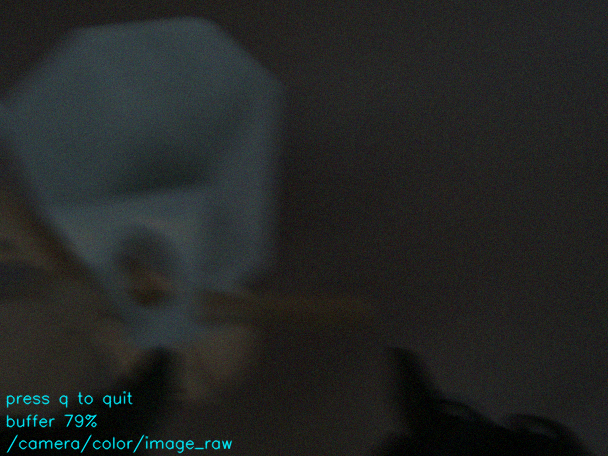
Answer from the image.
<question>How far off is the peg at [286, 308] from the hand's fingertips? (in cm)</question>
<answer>6.3</answer>
